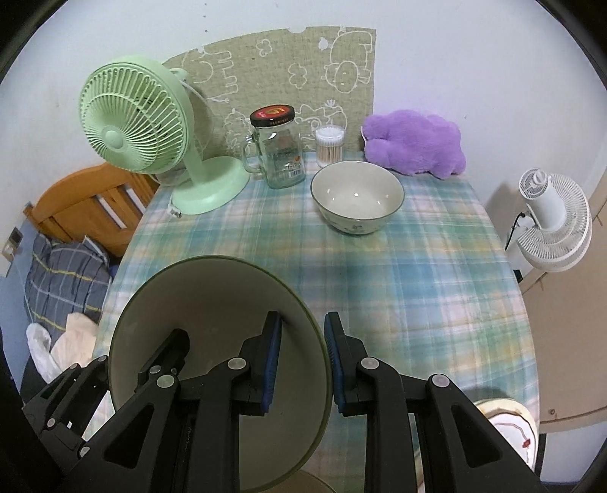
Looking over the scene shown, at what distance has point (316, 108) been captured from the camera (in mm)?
395

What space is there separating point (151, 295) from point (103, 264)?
0.912 metres

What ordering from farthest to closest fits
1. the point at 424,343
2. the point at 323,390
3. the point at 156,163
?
the point at 156,163
the point at 424,343
the point at 323,390

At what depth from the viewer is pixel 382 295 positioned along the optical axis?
0.281m

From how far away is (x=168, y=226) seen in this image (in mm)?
390

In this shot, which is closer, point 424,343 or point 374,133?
point 424,343

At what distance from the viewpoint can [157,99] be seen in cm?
18.7

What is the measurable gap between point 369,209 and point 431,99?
0.998 ft

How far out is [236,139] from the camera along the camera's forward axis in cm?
45.5

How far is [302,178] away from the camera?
0.405 m

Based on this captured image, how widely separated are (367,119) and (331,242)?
0.862 feet

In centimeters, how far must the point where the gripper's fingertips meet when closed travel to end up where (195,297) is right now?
6.9

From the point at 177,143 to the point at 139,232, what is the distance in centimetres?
23.1

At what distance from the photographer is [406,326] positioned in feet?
0.837

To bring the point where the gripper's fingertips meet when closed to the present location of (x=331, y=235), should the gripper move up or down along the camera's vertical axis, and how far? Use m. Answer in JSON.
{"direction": "up", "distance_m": 0.072}

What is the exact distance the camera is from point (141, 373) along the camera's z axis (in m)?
0.090

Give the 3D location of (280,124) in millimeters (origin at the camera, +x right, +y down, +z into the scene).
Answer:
(-32, -201, 304)

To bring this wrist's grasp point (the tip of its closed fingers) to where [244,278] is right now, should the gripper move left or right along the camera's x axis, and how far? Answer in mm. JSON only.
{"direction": "left", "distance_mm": 32}

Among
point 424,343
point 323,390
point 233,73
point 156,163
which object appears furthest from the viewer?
point 233,73

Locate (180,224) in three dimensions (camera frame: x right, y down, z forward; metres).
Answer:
(-0.224, -0.065, 0.388)

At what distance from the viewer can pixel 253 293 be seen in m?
0.124

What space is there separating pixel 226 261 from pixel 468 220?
403mm

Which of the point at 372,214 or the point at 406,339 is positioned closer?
the point at 406,339

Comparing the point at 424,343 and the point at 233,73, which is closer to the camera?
the point at 424,343

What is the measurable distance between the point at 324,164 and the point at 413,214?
193 mm

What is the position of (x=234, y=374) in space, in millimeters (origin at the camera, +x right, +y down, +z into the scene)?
(-23, 39, 71)

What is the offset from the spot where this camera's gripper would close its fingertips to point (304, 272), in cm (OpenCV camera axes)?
(0.1, -1.9, 18.1)
